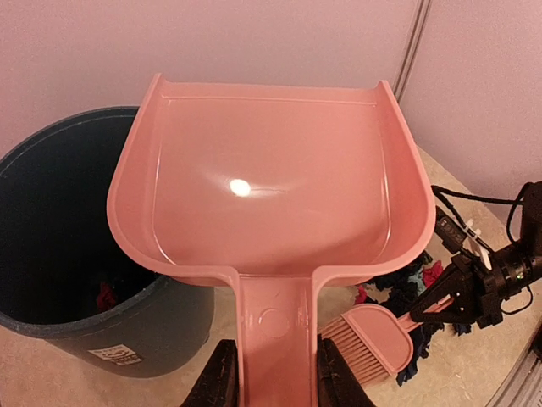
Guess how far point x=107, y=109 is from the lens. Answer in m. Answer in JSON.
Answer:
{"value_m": 0.280}
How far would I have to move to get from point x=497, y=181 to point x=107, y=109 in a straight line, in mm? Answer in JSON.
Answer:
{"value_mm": 878}
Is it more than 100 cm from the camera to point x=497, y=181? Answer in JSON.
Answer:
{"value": false}
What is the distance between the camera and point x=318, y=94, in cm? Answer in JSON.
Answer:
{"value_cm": 16.4}
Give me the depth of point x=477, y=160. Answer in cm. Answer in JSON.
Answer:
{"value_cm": 70.0}
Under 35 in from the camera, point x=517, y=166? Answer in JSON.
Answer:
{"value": true}
